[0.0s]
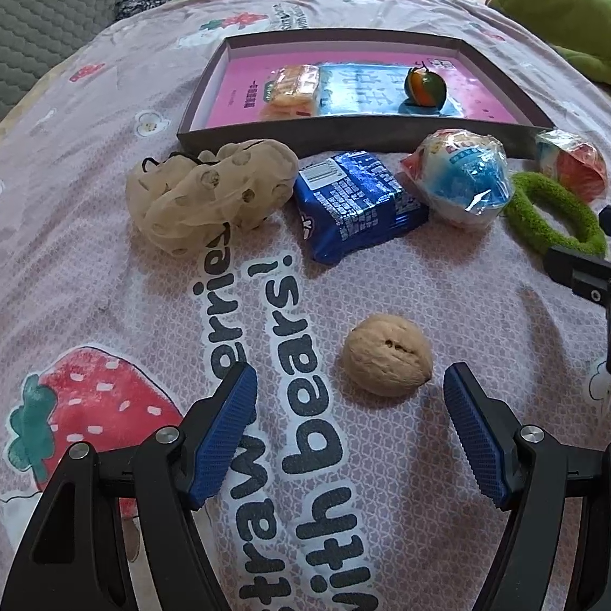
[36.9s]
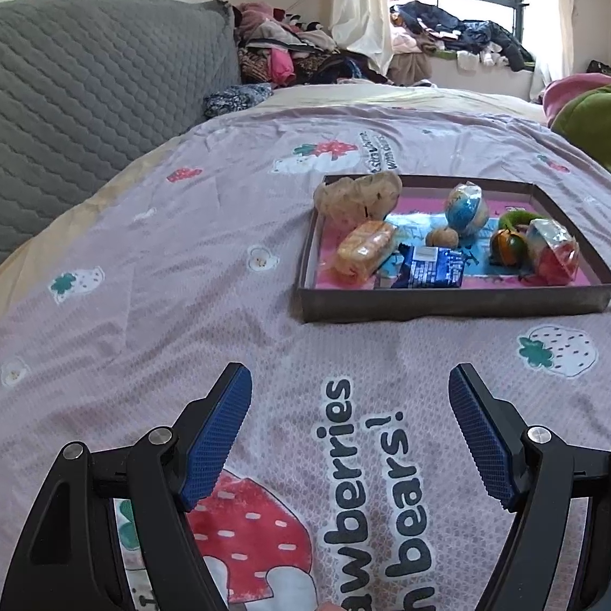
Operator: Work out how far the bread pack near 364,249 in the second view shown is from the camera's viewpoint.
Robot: 29.3 cm
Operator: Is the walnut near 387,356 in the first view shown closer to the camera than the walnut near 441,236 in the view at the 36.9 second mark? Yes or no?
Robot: Yes
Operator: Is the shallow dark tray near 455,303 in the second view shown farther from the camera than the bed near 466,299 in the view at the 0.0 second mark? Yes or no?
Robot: Yes
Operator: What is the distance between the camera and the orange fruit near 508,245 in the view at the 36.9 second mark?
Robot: 29.8 cm
